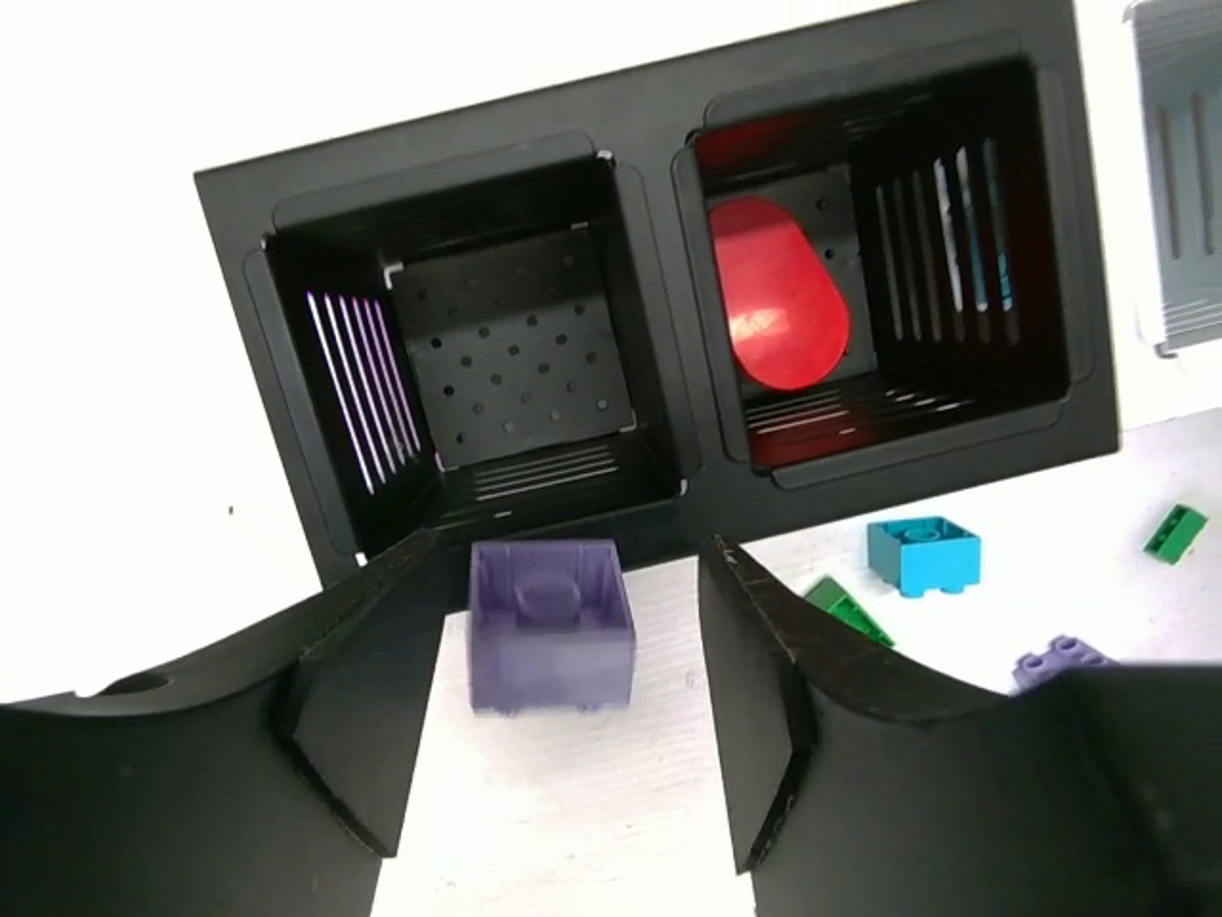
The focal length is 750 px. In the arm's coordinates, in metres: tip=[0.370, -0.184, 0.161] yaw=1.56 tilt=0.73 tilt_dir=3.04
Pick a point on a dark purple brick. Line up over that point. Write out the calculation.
Dark purple brick: pixel (550, 623)
Spot straight below the gripper: (568, 541)
Error right in the picture ≈ -0.004 m
Error up in the picture ≈ -0.013 m
Picture right, in the arm's axes = (cos(yaw), sin(yaw)) = (cos(1.56), sin(1.56)) = (0.011, 1.000)
Picture up, in the arm's axes = (-sin(yaw), cos(yaw)) = (-1.000, 0.011)
Move = error right · picture right + error up · picture up = -0.004 · (0.011, 1.000) + (-0.013) · (-1.000, 0.011) = (0.013, -0.004) m
Goal = tip + move = (0.370, -0.184) + (0.013, -0.004) = (0.383, -0.188) m
Distance to move = √(0.013² + (-0.004)²) = 0.014 m
Already lined up (within 0.02 m)? 0.014 < 0.02, so yes
